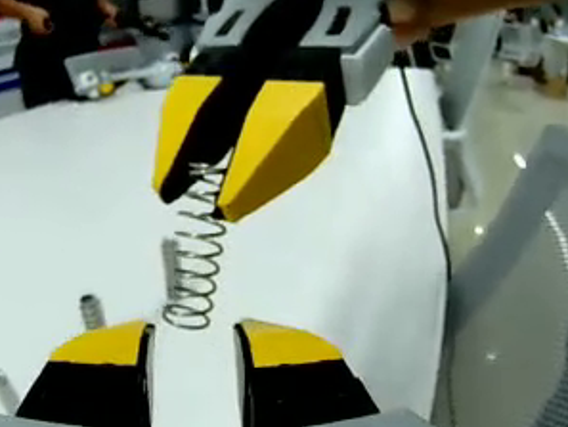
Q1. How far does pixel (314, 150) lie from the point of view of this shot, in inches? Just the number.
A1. 5.1

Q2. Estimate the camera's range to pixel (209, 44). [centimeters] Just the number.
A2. 15.0

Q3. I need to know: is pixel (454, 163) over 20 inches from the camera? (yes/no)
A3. yes

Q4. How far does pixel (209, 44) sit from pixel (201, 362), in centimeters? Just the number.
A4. 21.8

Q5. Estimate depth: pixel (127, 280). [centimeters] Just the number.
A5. 35.6

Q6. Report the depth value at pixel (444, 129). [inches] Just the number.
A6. 41.8

